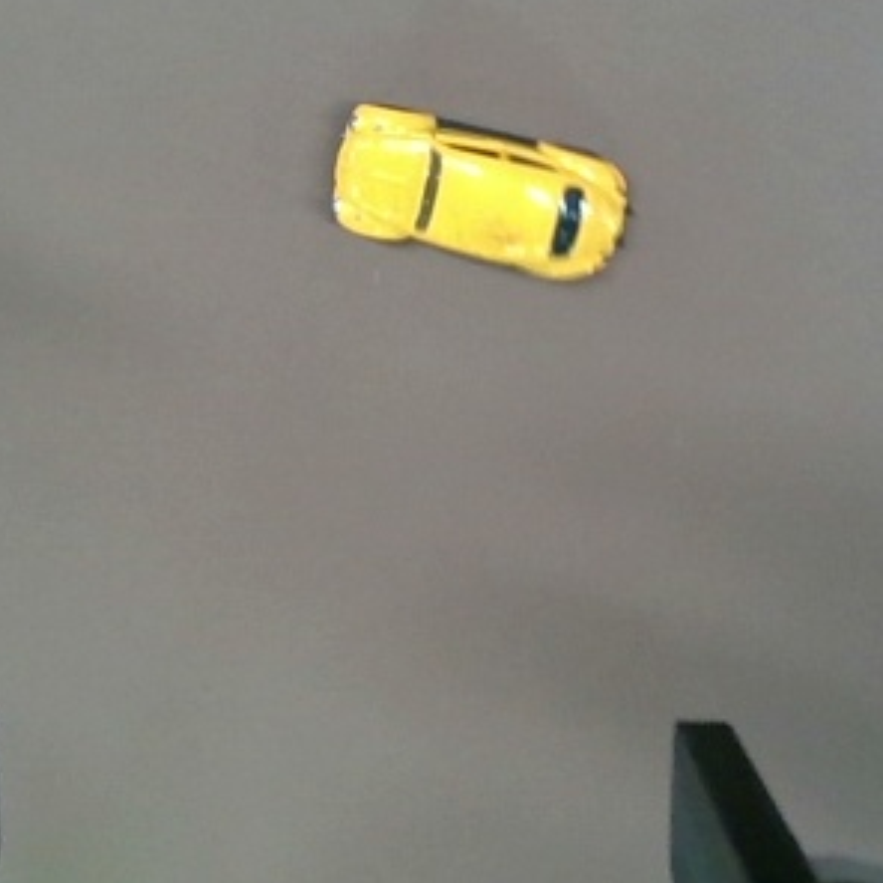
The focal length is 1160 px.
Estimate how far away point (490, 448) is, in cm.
45.8
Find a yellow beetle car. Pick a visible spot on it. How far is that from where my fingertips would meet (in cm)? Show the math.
Where the fingertips would meet: pixel (343, 744), depth: about 16.4 cm
Yellow beetle car: pixel (541, 207), depth: about 40.0 cm
Ahead = object depth - fingertip depth = 40.0 - 16.4 = 23.6 cm
Right of the fingertips: about 5.3 cm
Down from the fingertips: about -10.0 cm
Distance = sqrt(ahead^2 + right^2 + down^2) = sqrt(23.6^2 + 5.3^2 + (-10.0)^2) = 26.2 cm
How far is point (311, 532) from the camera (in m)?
0.475
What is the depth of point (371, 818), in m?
0.504
